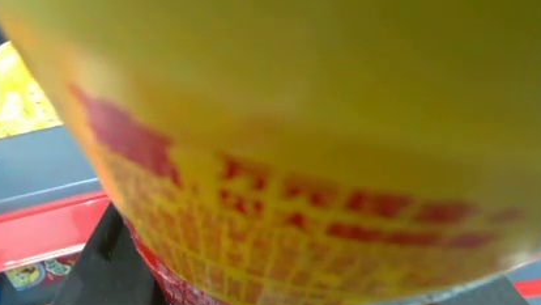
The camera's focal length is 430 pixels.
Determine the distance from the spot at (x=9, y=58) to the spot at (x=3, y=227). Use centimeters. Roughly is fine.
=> Just about 11 cm.
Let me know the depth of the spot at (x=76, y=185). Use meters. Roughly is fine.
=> I'd estimate 0.29 m.
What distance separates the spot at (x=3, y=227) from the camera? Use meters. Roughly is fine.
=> Roughly 0.27 m from the viewpoint.
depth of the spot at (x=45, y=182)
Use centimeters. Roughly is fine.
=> Somewhere near 29 cm.
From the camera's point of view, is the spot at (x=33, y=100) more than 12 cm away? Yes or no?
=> yes
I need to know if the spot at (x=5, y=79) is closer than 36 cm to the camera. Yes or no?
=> yes
